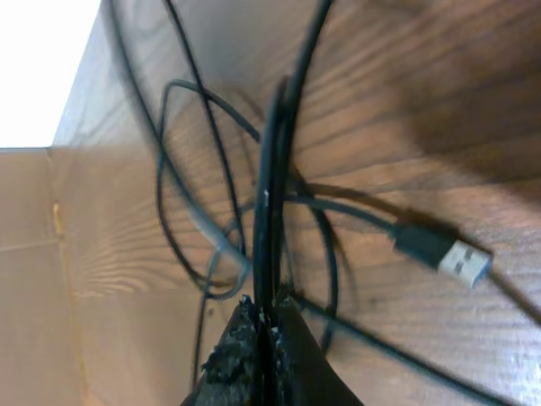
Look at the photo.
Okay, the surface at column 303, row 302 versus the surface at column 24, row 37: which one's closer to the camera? the surface at column 303, row 302
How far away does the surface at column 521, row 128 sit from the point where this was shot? 11.5 cm
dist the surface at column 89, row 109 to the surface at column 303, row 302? 44.9 cm
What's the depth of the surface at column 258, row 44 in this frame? 20.8 cm
